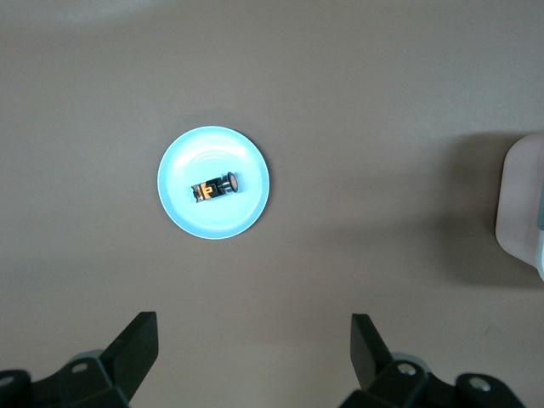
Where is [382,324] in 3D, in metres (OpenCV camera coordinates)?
(0.189, 0.205, 0.577)

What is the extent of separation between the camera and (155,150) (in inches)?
21.85

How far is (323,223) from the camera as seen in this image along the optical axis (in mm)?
557

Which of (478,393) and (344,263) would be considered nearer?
(478,393)

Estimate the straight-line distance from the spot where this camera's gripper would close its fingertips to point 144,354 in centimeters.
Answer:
5.2

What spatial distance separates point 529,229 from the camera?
43.7 centimetres

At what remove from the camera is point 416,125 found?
52.7 cm

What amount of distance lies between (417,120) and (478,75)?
0.373ft

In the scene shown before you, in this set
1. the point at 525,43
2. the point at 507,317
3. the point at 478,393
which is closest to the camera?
the point at 478,393

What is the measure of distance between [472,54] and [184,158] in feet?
1.59

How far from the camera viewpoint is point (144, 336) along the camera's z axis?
13.7cm

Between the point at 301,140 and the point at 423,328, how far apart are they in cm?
39.0

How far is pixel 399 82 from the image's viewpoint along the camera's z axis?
0.52 meters

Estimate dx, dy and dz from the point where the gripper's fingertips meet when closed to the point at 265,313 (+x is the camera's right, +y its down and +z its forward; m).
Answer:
(-0.006, 0.126, 0.421)

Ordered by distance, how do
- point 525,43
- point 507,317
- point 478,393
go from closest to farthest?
1. point 478,393
2. point 525,43
3. point 507,317

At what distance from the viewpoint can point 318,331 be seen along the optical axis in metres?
0.58

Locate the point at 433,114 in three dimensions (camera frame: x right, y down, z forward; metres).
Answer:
(0.255, -0.149, 0.523)

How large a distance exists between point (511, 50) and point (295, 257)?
469mm

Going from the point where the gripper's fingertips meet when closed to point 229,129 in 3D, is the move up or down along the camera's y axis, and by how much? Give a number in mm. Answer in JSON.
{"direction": "up", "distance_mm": 187}

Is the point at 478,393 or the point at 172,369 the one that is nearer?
the point at 478,393

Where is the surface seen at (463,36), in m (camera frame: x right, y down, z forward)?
(0.292, -0.265, 0.505)

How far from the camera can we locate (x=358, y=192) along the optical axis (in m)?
0.55

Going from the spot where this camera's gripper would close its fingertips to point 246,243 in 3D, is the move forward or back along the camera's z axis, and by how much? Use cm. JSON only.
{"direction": "forward", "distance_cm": 40.5}

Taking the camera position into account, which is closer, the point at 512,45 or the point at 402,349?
the point at 512,45

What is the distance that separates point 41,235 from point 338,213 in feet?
1.74

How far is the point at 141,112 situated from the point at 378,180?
0.41 metres

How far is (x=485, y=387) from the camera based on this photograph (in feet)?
0.30
